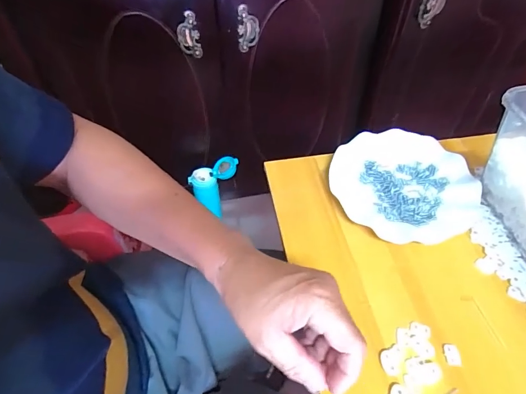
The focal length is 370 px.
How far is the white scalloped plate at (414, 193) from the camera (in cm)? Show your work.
Edges: (329, 186), (481, 186)
Real size ≈ 20.1 cm
Size in pixels = 481 − 329 = 152 px
Distance = focal length × real size / size in pixels = 370 × 20.1 / 152 = 48.9 cm
